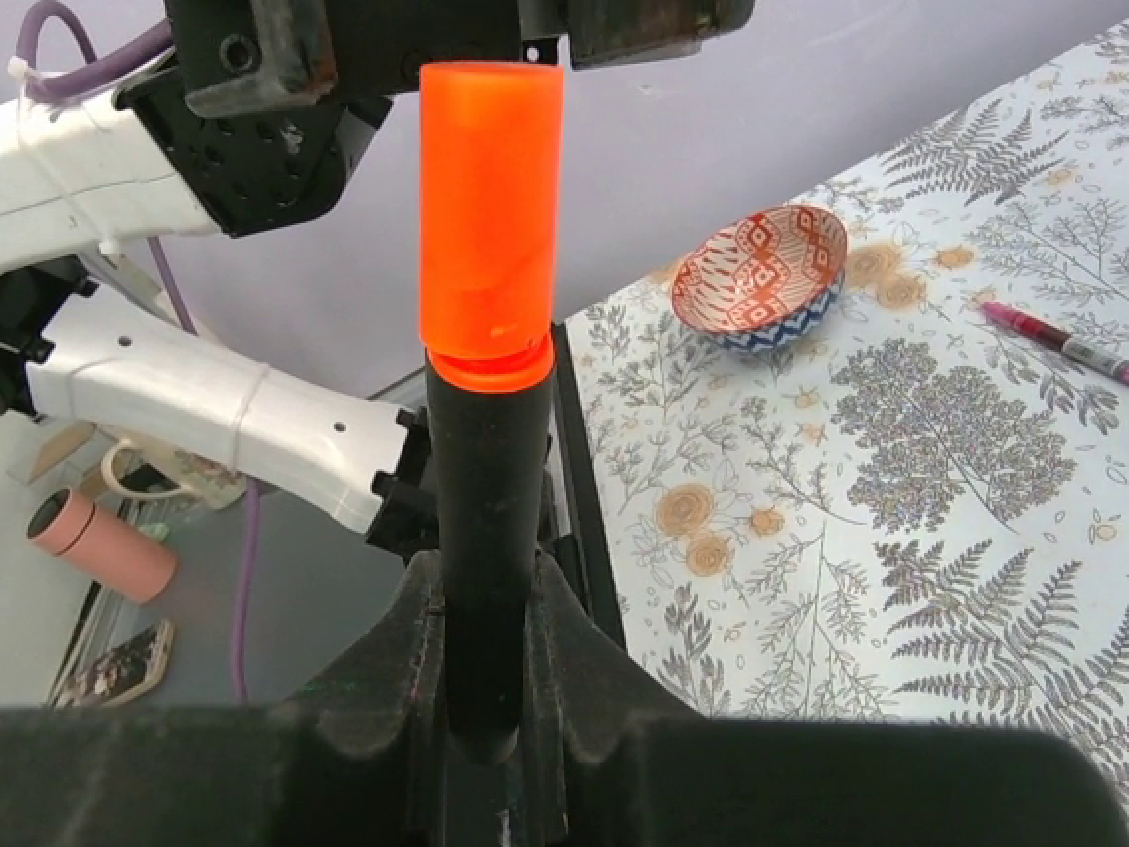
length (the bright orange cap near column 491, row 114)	35mm
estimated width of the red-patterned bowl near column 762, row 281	113mm
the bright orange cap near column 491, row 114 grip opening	15mm
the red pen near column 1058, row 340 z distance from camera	420mm
